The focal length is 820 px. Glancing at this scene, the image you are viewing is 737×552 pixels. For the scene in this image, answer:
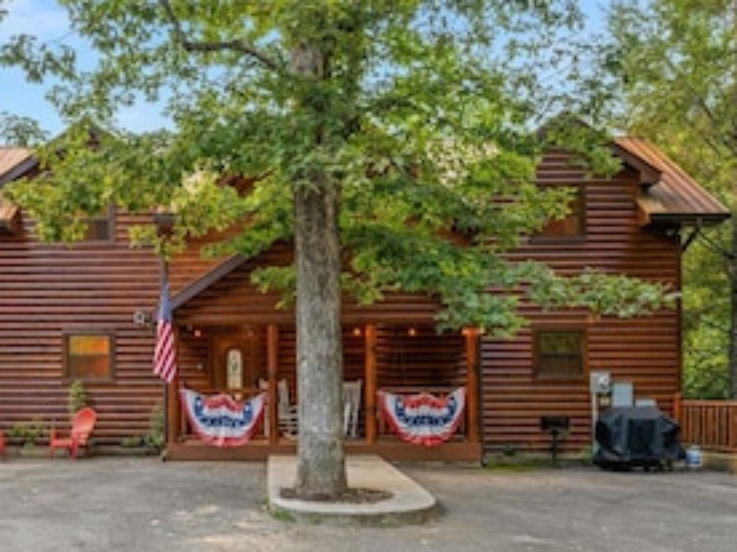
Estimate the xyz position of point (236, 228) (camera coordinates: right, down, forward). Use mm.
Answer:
(-2536, -866, 15361)

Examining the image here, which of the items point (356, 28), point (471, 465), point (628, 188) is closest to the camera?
point (356, 28)

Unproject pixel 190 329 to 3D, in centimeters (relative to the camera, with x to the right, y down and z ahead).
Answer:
(-313, 94, 1395)

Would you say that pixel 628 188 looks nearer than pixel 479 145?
No

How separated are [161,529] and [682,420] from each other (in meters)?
11.3

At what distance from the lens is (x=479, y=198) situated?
10614 mm

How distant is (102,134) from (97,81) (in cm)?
74

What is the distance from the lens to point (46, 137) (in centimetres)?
969

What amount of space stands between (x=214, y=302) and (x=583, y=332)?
7194 millimetres

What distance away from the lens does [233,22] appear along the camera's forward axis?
9491 mm

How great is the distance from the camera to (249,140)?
8532 millimetres

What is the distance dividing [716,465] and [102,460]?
10.6m

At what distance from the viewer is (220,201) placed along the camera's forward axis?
11285mm

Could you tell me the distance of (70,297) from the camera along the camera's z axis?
15386 millimetres

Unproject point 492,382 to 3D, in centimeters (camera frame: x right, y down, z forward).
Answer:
(228, 211, 1611)

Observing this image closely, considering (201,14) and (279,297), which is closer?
(201,14)

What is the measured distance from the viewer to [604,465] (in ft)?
47.1

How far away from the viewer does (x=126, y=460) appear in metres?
13.8

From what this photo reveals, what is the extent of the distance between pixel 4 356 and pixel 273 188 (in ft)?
27.7

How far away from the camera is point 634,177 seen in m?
16.7

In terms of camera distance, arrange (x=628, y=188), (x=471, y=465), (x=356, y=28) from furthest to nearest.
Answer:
(x=628, y=188) → (x=471, y=465) → (x=356, y=28)

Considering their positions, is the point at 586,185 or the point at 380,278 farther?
the point at 586,185

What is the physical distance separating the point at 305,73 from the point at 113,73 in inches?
93.0
